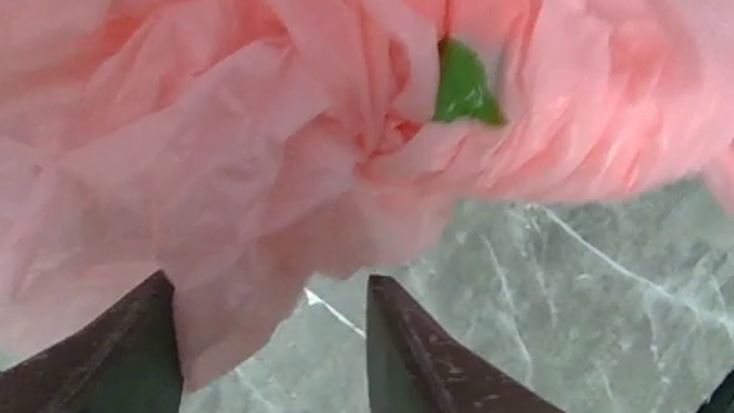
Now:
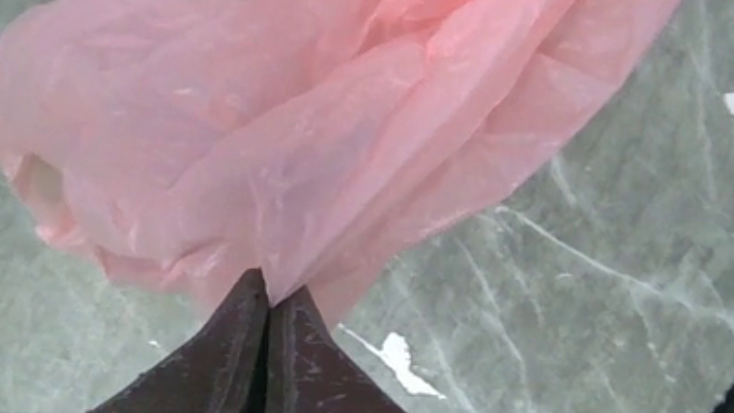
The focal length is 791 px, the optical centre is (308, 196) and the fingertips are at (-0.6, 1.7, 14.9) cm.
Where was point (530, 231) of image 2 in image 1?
[557, 229]
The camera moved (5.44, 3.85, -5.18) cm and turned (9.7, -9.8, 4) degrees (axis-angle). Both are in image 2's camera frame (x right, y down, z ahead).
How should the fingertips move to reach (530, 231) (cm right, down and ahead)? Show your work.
In image 1: (557, 229)
Lens distortion: small
Corrected for the turn = (557, 229) rotated by (-9.7, 9.8, -4) degrees = (730, 349)
Shift in x = 730 - 530 = 200 px
Pixels from centre = 730 - 308 = 422 px
Depth = (focal length * move right - pixels from centre * move ahead) / shift = (791 * 5.44 - 422 * (-5.18)) / 200 = (4303.04 - (-2185.96)) / 200 = 6489 / 200 = 32.4 cm
Right of the camera = (x - centre x) * depth / focal length = (530 - 308) * 32.4 / 791 = 9.1 cm
Down from the camera = (y - centre y) * depth / focal length = (231 - 196) * 32.4 / 791 = 1.4 cm
From the fingertips = (right, down, depth) - fingertips = (9.1, 1.4, 32.4) - (-0.6, 1.7, 14.9) = (9.7, -0.3, 17.5) cm
Would closing now pinch that exact spot? no
